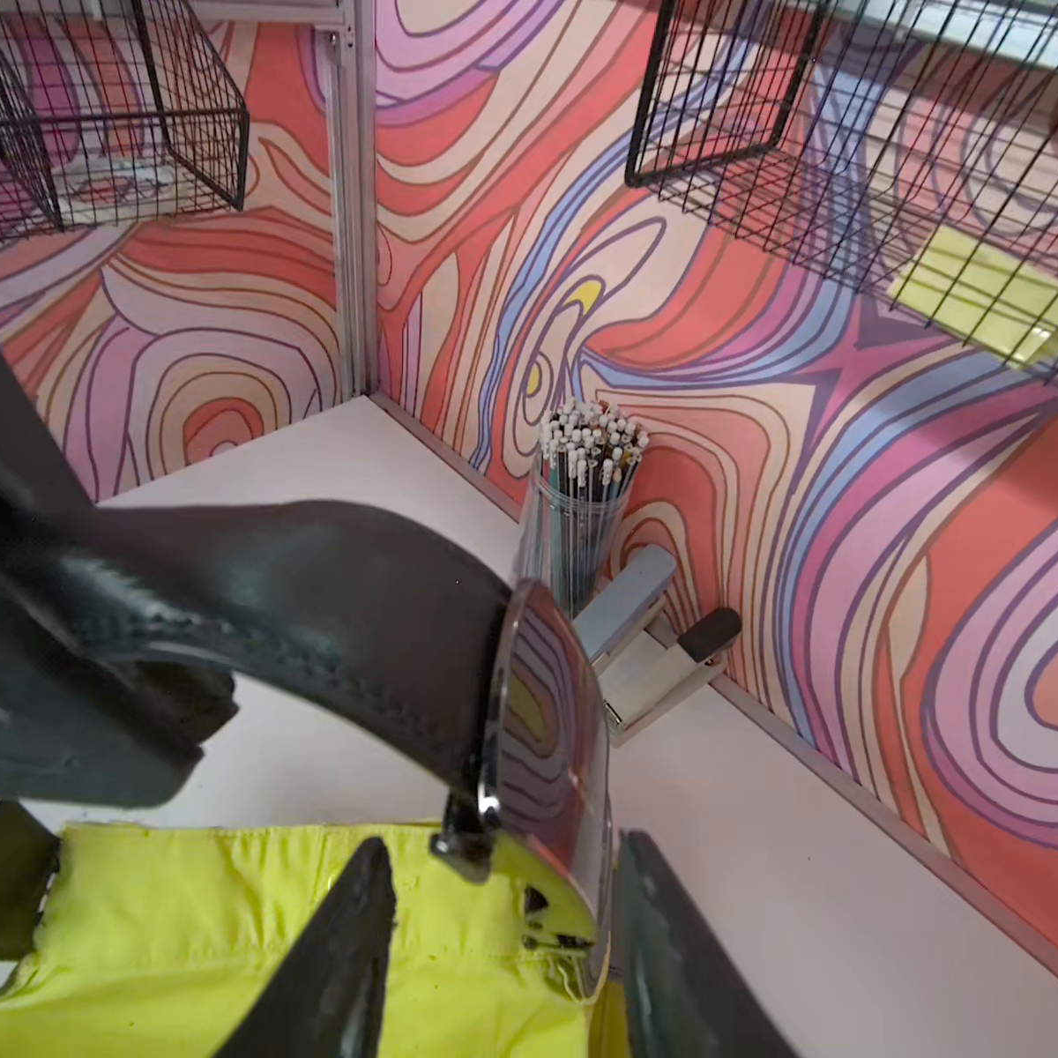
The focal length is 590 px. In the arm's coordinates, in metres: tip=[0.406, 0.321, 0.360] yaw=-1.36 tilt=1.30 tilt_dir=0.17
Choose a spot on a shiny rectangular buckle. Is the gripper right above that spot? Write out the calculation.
Shiny rectangular buckle: at (554, 724)
Going straight down, the gripper lands at: (515, 865)
Gap right in the picture: about 0.005 m
Gap up in the picture: about 0.017 m
Picture right, in the arm's axes = (cos(yaw), sin(yaw)) = (cos(-1.36), sin(-1.36)) = (0.209, -0.978)
Picture up, in the arm's axes = (-sin(yaw), cos(yaw)) = (0.978, 0.209)
Move = gap right * picture right + gap up * picture up = 0.005 * (0.209, -0.978) + 0.017 * (0.978, 0.209) = (0.018, -0.001) m
Goal = tip + move = (0.406, 0.321) + (0.018, -0.001) = (0.424, 0.320) m
Length of the move = sqrt(0.018^2 + (-0.001)^2) = 0.018 m
Lined up (within 0.02 m)? 0.018 < 0.02, so yes
